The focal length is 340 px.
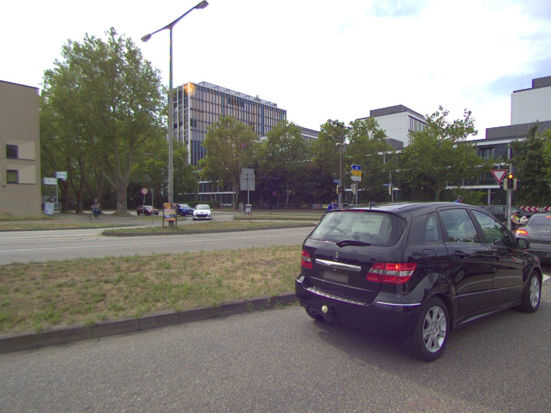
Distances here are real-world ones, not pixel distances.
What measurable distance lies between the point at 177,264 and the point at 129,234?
933cm

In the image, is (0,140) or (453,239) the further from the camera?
(0,140)

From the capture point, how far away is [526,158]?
37151mm

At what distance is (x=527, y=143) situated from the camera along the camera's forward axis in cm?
3688

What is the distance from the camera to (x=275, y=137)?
178ft

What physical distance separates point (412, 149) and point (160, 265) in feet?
133

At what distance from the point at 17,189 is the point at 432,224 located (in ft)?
161

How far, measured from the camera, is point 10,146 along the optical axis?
1706 inches

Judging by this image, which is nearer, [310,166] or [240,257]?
[240,257]

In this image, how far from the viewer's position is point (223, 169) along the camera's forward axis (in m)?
64.8

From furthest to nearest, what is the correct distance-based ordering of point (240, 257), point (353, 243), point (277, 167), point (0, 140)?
point (277, 167)
point (0, 140)
point (240, 257)
point (353, 243)

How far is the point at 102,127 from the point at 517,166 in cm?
4781

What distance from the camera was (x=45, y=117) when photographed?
58.5m

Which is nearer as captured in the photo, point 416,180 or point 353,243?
point 353,243

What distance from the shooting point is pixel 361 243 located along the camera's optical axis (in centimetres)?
352

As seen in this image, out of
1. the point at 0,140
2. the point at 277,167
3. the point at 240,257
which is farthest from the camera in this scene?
the point at 277,167

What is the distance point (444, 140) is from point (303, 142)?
21.3 meters

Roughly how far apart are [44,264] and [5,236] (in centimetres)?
896

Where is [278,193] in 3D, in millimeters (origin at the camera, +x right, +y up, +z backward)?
(595, 2128, -58830)

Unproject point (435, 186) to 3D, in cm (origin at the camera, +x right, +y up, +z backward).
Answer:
(2029, 237, -4235)

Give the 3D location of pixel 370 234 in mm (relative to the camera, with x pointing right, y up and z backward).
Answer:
(1476, -418, -5203)

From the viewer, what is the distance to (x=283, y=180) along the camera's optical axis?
187 feet

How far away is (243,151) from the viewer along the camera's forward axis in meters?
60.8
